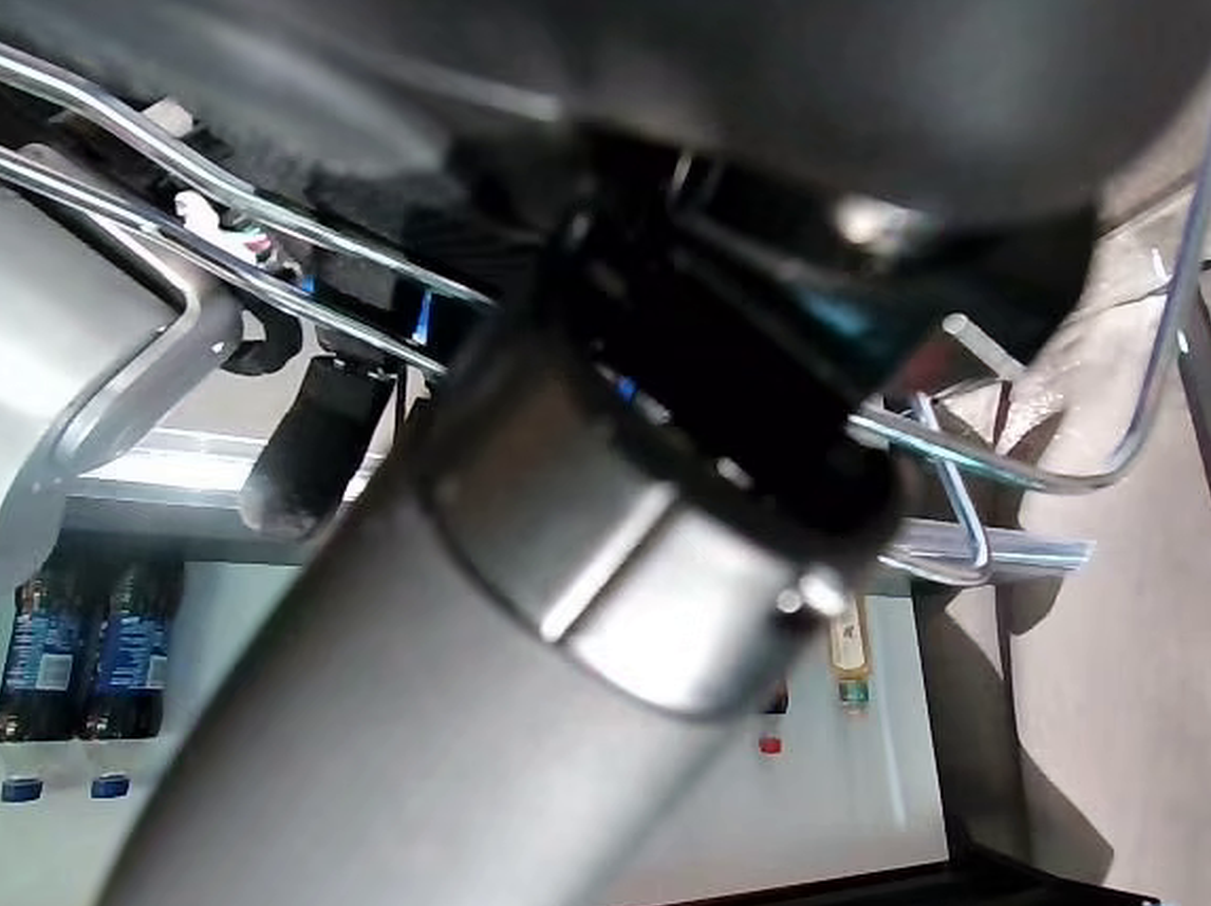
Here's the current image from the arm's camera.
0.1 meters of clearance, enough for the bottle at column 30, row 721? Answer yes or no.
yes

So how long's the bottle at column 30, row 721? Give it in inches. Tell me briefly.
Judging from the image, the bottle at column 30, row 721 is about 8.5 inches long.

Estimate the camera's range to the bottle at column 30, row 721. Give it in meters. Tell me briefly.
Looking through the camera, the bottle at column 30, row 721 is about 0.548 meters away.

